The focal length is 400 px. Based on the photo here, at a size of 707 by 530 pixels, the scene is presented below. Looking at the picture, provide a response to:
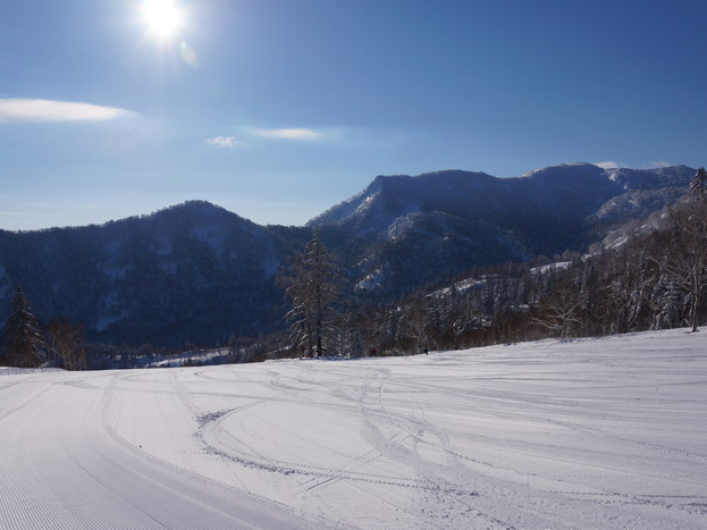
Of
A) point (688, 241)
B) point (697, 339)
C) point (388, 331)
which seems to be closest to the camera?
point (697, 339)

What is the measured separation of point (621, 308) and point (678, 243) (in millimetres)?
15433

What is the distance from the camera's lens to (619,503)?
382cm

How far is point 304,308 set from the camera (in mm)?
30077

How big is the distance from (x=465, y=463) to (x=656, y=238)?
54.0 metres

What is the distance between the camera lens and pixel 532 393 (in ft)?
28.9

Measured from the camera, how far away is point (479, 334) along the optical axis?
70.9 meters

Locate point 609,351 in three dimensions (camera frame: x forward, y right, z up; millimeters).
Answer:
(14396, 9340, -3156)

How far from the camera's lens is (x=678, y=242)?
90.4ft

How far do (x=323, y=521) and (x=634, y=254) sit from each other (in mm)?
73207

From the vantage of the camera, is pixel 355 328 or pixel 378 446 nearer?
pixel 378 446

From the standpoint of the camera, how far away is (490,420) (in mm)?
6974

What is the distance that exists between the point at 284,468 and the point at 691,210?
1045 inches

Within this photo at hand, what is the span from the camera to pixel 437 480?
459cm

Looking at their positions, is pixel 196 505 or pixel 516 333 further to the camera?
pixel 516 333

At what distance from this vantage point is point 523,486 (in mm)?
4309

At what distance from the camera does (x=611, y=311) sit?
150 feet

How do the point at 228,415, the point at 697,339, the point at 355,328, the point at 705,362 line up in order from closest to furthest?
the point at 228,415
the point at 705,362
the point at 697,339
the point at 355,328

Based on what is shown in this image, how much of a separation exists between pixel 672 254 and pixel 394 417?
29927 mm

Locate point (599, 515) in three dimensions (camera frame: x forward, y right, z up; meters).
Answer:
(3.64, 2.28, -2.32)

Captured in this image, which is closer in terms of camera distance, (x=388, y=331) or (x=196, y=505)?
(x=196, y=505)

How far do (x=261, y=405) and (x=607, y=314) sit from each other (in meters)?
48.1

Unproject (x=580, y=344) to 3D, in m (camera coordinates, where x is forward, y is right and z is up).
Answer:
(17.99, 10.31, -3.63)
